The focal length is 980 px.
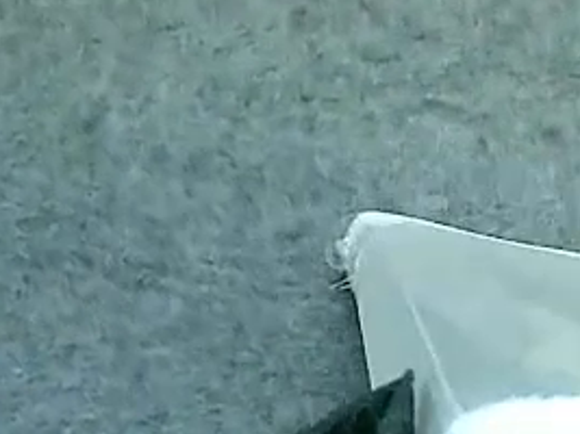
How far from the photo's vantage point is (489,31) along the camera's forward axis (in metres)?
0.32

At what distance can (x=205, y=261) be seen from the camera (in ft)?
1.00

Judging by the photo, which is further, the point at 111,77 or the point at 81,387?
the point at 111,77

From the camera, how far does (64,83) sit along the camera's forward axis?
0.32m

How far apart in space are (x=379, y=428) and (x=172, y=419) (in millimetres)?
177

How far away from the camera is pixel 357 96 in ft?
1.03

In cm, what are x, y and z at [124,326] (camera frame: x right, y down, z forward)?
(-4.8, 3.3, 30.2)

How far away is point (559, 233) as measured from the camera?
30.0 cm

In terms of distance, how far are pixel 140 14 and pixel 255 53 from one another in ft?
0.12

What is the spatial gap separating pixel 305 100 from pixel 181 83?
0.127ft

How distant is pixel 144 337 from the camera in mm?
301

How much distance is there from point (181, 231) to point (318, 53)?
72 mm

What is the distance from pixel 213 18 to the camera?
1.063 feet

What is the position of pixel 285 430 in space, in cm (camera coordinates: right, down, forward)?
(-0.1, 6.3, 29.2)

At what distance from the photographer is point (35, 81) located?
32.2 centimetres

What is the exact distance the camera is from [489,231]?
0.988 feet

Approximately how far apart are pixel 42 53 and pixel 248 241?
0.287ft

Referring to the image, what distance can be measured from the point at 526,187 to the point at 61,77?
148 millimetres

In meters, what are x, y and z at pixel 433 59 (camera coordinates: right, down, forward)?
(0.046, -0.051, 0.317)
